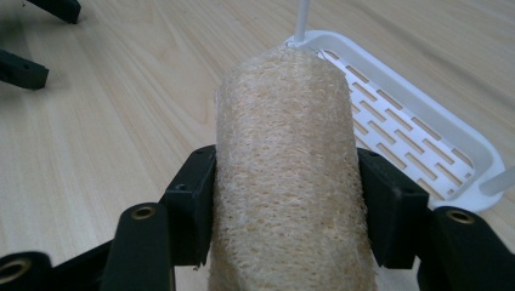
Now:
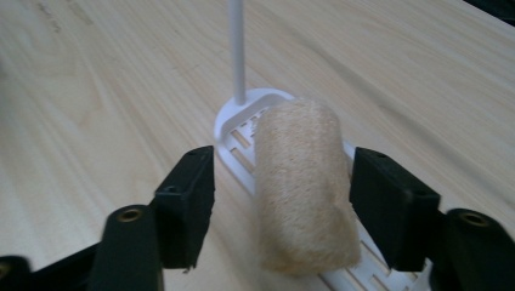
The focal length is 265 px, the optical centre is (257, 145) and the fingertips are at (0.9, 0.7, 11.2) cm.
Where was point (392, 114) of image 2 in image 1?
[436, 60]
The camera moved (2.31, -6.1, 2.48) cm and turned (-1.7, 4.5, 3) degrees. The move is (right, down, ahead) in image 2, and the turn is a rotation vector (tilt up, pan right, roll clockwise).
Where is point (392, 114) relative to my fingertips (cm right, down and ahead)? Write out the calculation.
In image 1: (436, 60)
Lens distortion: small
Without the rotation = (436, 60) rotated by (1.7, -4.5, -3) degrees = (404, 47)
Parallax in y = 47 - 114 = -67 px
Pixels from centre = 47 - 145 = -98 px
Depth = (focal length * move down - pixels from centre * move ahead) / parallax = (265 * (-6.1) - (-98) * 2.48) / (-67) = (-1616.5 - (-243.04)) / (-67) = -1373.46 / (-67) = 20.5 cm
Right of the camera = (x - centre x) * depth / focal length = (392 - 257) * 20.5 / 265 = 10.4 cm
Down from the camera = (y - centre y) * depth / focal length = (114 - 145) * 20.5 / 265 = -2.4 cm
Offset = (right, down, depth) - fingertips = (10.4, -2.4, 20.5) - (0.9, 0.7, 11.2) = (9.5, -3.1, 9.3) cm
If I closed now, would that point be between the fingertips? no
